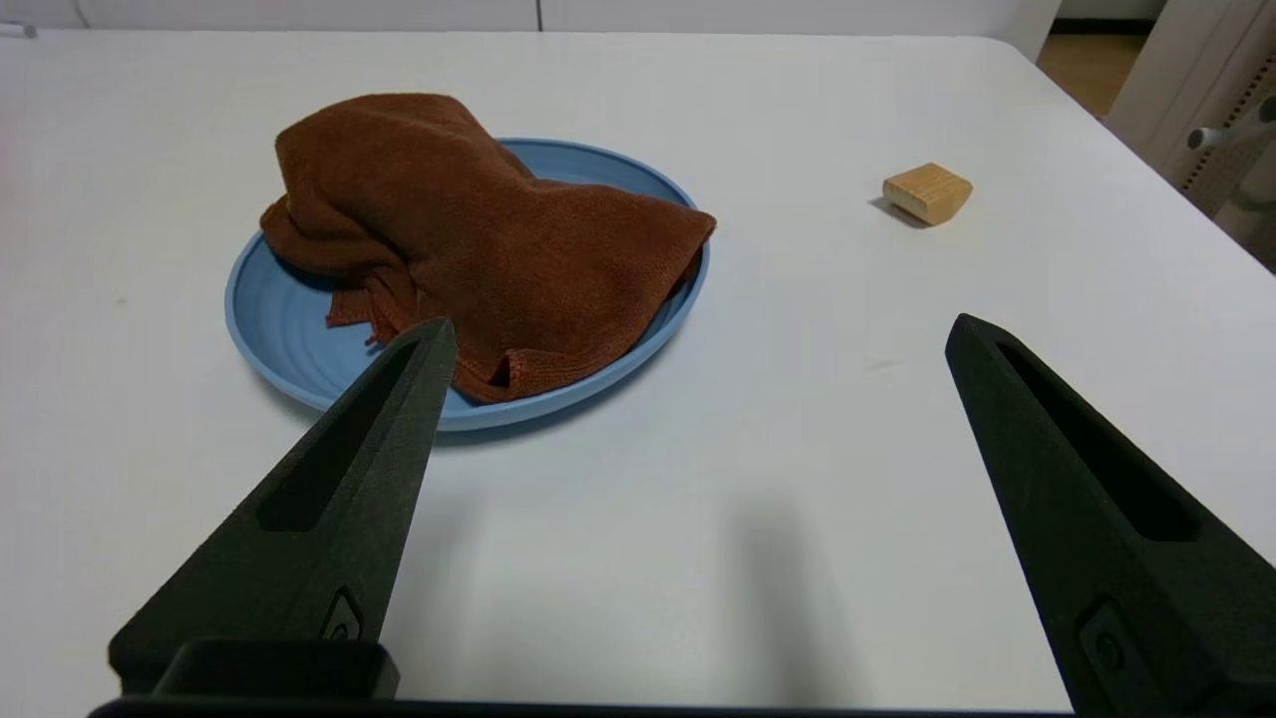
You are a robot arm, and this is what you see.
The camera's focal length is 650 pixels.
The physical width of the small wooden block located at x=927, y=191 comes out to 3.7 centimetres.
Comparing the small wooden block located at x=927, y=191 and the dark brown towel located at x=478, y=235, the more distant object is the small wooden block.
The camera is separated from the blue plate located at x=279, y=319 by 26.7 centimetres.
